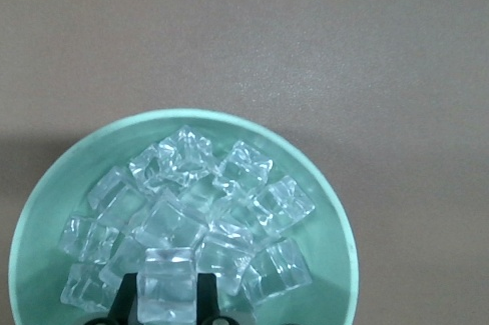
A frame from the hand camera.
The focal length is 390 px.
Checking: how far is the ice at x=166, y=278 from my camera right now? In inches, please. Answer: 5.7 inches
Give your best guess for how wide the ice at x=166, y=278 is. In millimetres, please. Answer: 22 millimetres
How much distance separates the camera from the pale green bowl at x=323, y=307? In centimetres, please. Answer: 15.7 centimetres
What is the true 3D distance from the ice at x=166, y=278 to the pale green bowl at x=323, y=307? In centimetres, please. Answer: 6.6 centimetres
